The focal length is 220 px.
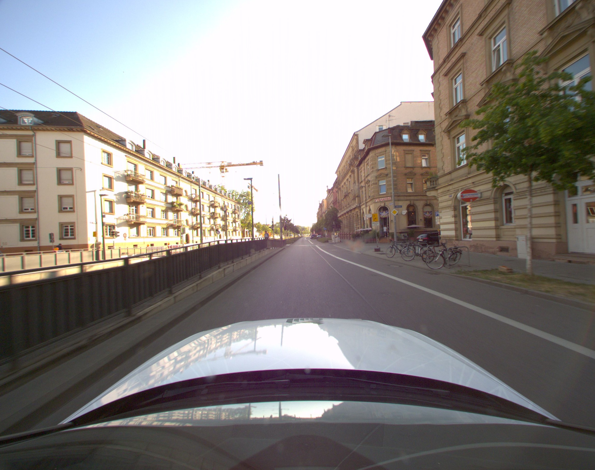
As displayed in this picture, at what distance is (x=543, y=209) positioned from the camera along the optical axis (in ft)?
30.5

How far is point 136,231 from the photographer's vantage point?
34166mm

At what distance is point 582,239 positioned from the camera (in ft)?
27.7

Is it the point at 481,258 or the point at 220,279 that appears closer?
the point at 220,279

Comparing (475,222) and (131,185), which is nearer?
(475,222)

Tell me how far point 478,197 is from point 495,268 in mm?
6135

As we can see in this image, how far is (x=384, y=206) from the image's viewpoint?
1216 inches

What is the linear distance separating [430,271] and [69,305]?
1028 centimetres

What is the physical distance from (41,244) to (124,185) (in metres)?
11.3

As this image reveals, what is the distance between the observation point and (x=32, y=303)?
7.87 feet

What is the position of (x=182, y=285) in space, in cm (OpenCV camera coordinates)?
(-291, 125, 544)

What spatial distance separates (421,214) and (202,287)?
1230 inches

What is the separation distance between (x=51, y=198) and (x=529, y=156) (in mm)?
40547

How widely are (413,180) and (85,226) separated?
4159cm

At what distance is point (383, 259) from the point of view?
13393mm

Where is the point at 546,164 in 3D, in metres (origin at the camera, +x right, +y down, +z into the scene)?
(7.03, -1.95, 6.39)

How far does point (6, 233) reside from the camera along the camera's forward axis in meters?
25.2

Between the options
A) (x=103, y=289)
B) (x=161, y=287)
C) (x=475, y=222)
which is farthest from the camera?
(x=475, y=222)

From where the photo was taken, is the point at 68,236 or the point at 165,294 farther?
the point at 68,236

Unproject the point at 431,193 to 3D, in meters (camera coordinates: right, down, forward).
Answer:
(9.87, -3.05, 16.97)

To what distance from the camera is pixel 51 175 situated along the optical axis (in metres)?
25.9

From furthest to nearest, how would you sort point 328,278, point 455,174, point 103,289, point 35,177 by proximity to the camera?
point 35,177 → point 455,174 → point 328,278 → point 103,289

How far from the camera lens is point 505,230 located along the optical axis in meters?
11.4
